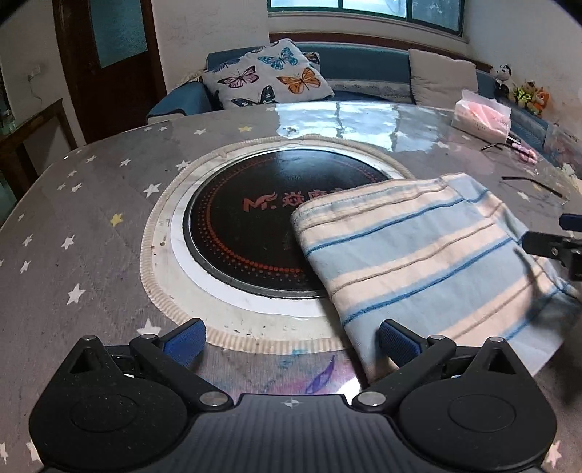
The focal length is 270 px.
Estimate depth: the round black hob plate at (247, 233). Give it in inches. It's roughly 9.4 in from the lens.
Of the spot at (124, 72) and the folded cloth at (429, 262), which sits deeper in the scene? The spot at (124, 72).
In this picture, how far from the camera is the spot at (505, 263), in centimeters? Roughly 17.3 cm from the viewpoint.
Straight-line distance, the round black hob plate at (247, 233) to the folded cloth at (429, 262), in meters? About 0.154 m.
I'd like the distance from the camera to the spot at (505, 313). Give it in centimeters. 15.4 cm from the camera.
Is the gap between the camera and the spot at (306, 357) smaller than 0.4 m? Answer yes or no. Yes.
